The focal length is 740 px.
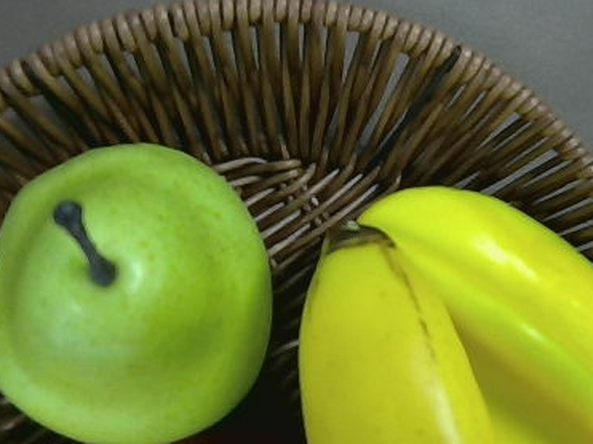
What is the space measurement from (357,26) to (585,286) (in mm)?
88

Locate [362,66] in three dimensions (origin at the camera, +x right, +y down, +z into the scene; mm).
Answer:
(18, -43, 201)

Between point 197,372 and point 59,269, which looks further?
point 197,372

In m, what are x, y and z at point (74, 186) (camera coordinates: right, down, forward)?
(-0.049, -0.008, 0.169)

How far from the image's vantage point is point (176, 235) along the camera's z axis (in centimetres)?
15.6

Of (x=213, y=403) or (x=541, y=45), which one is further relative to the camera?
(x=541, y=45)

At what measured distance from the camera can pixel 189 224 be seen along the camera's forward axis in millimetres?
164

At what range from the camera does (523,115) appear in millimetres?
196

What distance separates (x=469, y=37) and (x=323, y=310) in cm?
13.2

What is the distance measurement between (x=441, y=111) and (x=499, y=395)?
8.9cm

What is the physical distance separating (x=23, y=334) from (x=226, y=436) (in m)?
0.072

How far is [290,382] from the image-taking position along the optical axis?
0.763 ft

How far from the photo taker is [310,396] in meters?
0.136

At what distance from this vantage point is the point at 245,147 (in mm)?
228

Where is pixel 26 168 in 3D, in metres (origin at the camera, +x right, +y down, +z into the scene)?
(-0.072, -0.015, 0.207)

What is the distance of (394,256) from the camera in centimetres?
13.7

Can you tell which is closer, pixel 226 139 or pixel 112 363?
pixel 112 363

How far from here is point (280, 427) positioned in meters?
0.224

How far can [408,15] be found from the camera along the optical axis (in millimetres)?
230

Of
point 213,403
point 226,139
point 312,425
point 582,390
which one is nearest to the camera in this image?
point 312,425

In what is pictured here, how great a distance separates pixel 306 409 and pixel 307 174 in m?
0.103

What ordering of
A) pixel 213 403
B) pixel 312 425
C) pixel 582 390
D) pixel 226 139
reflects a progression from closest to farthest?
pixel 312 425, pixel 582 390, pixel 213 403, pixel 226 139

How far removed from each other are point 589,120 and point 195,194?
0.137 meters
